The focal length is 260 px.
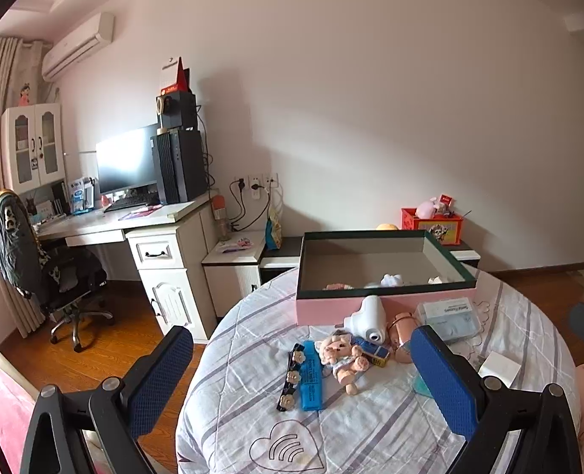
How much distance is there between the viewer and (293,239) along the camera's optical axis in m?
1.544

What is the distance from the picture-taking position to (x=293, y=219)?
1.558 m

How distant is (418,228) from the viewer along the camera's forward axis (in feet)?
4.251

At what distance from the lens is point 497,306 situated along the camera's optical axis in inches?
13.08

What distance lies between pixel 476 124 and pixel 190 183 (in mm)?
1738

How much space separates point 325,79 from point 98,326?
7.113 ft

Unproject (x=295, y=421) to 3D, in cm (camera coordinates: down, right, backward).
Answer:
(18.3, 0.2, -21.4)

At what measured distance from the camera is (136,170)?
1366 millimetres

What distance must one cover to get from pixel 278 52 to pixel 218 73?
37.2cm

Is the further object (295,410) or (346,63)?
(346,63)

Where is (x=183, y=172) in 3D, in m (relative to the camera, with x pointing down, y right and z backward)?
(-0.316, -0.526, -1.172)

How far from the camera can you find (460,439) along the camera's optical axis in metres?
0.154

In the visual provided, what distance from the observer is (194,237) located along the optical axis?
1211mm

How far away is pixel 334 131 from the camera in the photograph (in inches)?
54.02

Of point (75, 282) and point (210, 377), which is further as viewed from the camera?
point (75, 282)

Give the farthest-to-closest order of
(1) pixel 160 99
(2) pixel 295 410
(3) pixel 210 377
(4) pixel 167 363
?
1. (1) pixel 160 99
2. (3) pixel 210 377
3. (2) pixel 295 410
4. (4) pixel 167 363

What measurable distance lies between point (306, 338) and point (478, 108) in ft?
5.745

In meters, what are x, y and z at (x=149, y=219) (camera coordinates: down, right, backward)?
(-0.087, -0.634, -1.044)

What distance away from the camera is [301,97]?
1.323 metres

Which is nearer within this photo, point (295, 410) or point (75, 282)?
point (295, 410)

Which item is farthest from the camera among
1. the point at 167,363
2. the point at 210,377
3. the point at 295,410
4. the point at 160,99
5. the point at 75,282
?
the point at 75,282

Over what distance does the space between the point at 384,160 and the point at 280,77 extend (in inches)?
30.18

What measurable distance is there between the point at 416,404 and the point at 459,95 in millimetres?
1713
